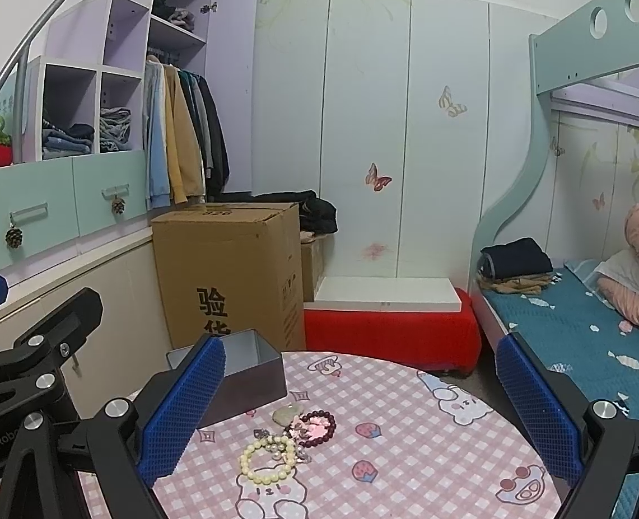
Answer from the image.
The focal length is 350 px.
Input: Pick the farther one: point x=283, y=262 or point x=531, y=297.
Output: point x=531, y=297
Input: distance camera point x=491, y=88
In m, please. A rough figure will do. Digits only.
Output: 1.37
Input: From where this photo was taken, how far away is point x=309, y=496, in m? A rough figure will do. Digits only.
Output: 0.30
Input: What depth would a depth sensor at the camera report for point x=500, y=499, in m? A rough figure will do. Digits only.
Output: 0.26
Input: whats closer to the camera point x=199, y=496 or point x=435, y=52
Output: point x=199, y=496
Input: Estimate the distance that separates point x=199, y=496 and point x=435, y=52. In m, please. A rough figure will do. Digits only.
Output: 1.78
